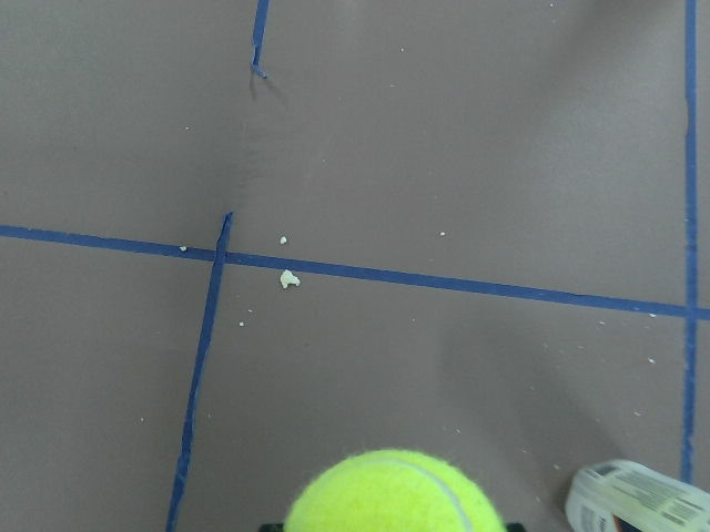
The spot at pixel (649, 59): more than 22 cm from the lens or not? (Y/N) Y
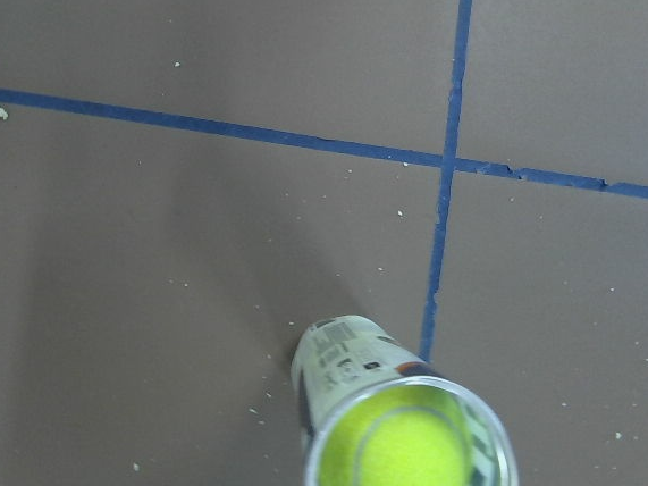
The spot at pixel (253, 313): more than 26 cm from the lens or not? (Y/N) Y
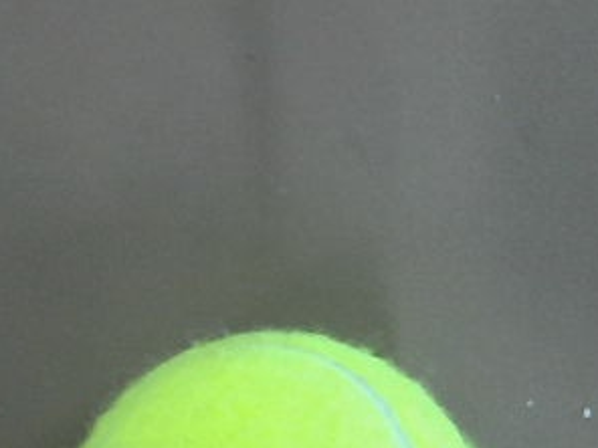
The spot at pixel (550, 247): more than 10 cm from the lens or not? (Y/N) Y
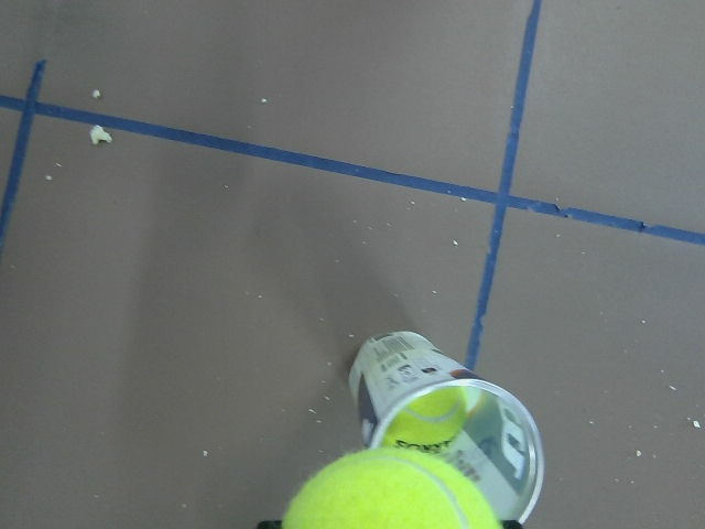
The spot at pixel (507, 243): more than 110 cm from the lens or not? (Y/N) N
